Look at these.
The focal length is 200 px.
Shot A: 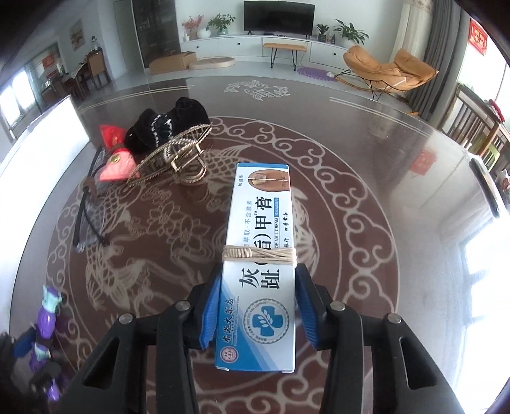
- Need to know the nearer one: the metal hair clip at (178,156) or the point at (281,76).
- Pretty sure it's the metal hair clip at (178,156).
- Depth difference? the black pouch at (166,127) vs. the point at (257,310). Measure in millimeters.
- It's 81 millimeters deeper.
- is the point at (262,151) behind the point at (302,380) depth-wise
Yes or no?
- yes
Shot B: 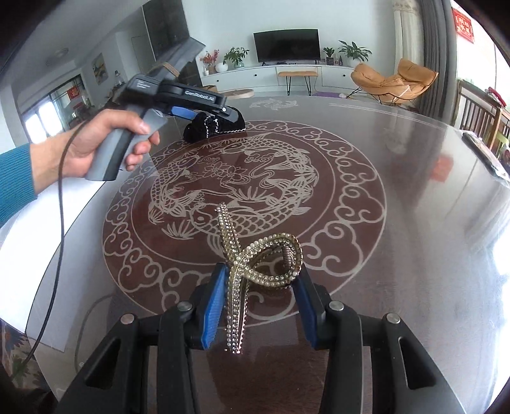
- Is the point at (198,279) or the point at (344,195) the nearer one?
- The point at (198,279) is in front.
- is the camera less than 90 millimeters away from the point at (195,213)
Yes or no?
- no
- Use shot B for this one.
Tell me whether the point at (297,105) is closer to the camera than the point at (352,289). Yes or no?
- no
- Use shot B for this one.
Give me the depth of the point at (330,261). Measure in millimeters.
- Somewhere near 141 millimeters.
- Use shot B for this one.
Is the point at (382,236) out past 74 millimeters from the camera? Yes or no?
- yes
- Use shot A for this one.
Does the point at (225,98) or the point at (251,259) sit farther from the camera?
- My answer is the point at (225,98).
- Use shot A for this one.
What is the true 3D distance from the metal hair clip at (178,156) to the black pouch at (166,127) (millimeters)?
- That's roughly 52 millimeters.
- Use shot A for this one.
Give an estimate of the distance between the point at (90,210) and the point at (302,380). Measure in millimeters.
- About 245 millimeters.
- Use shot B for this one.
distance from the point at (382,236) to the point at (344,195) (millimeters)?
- My estimate is 59 millimeters.
